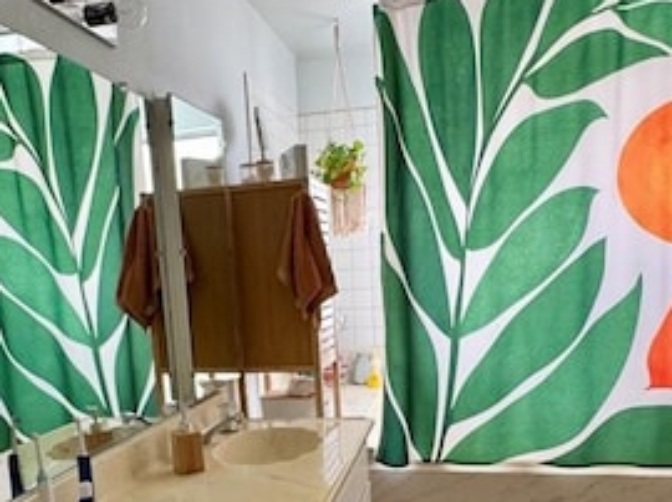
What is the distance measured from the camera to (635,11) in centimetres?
264

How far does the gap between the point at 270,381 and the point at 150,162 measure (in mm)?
1115

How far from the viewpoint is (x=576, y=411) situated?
8.70ft

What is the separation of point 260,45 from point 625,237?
5.98 feet

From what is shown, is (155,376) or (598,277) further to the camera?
(598,277)

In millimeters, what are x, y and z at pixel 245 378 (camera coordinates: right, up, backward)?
(-367, -527, -2440)

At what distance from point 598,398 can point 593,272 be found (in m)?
0.52

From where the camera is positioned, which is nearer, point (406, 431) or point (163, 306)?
point (163, 306)

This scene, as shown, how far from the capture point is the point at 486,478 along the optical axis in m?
2.72

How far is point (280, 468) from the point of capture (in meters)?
1.69

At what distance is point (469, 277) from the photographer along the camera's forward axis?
2.74 meters

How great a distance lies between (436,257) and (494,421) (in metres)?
0.75

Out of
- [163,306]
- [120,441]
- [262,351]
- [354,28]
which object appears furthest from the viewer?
[354,28]

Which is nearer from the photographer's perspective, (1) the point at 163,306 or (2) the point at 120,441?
(2) the point at 120,441

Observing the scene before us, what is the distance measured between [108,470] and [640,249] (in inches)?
84.5

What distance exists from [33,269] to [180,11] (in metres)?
1.16

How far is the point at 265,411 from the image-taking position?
103 inches

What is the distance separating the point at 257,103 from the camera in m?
3.04

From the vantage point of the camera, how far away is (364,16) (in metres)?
3.30

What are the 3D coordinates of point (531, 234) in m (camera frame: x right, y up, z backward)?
(0.78, 0.03, -2.70)

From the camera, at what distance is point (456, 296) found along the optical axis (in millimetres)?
2746

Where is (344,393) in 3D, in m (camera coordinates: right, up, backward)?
(0.04, -0.95, -3.95)

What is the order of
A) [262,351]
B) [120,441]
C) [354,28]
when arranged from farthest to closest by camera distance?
[354,28], [262,351], [120,441]
